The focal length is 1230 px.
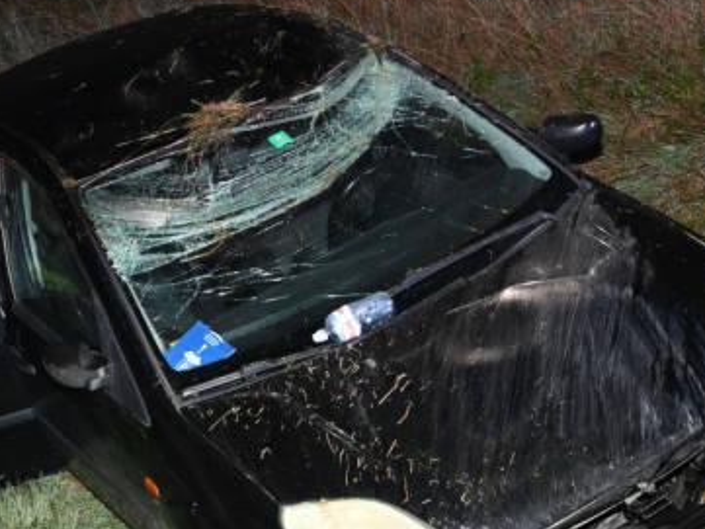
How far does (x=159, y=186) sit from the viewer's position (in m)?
3.80

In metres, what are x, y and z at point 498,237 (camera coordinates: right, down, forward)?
(0.44, -0.08, 3.71)

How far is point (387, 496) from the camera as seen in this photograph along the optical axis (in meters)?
2.87

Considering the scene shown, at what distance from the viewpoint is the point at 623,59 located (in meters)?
6.80

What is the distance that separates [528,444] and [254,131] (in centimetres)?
150

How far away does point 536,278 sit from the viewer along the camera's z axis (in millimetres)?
3533

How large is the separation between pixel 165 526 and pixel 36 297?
39.3 inches

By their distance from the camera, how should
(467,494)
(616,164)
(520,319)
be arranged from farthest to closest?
(616,164) > (520,319) > (467,494)

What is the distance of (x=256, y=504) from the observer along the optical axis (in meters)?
2.96

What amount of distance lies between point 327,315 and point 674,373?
938mm

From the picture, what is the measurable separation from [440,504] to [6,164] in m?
2.04

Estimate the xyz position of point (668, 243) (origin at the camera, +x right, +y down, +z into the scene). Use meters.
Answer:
(0.92, -0.06, 3.67)

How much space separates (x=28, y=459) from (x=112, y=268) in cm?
109

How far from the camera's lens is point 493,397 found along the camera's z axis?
10.3ft

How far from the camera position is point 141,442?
343cm

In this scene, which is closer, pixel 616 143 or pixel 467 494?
pixel 467 494

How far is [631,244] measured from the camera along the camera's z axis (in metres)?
3.65

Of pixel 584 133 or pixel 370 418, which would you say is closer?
pixel 370 418

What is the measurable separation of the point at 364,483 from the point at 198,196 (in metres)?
1.28

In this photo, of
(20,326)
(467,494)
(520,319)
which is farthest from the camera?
(20,326)

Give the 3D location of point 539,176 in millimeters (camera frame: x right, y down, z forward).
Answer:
(595, -279, 3982)

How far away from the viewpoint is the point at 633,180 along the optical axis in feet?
18.8

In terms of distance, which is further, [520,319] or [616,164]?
[616,164]
